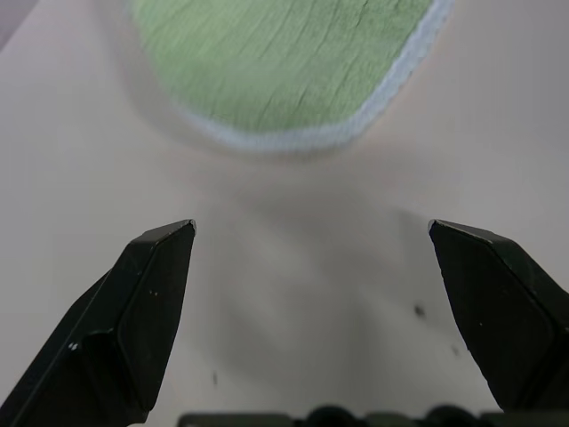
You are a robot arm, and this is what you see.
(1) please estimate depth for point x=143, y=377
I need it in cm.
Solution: 6.7 cm
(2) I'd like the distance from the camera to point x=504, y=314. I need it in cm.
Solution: 7.1 cm
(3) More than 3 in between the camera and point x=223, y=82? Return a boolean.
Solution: true
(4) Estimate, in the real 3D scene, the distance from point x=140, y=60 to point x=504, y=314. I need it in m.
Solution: 0.214 m
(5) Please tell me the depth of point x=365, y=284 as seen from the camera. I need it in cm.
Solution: 12.9 cm
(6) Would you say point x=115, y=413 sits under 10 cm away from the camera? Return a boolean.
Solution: true
